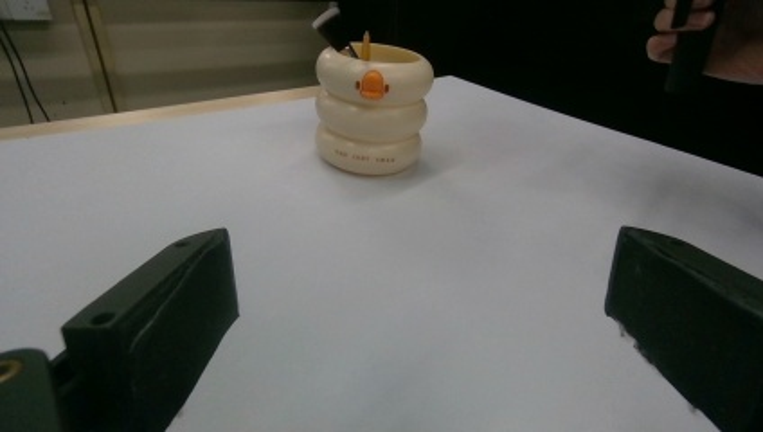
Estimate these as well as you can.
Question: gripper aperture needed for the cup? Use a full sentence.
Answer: The estimated width of the cup is 9.9 centimetres.

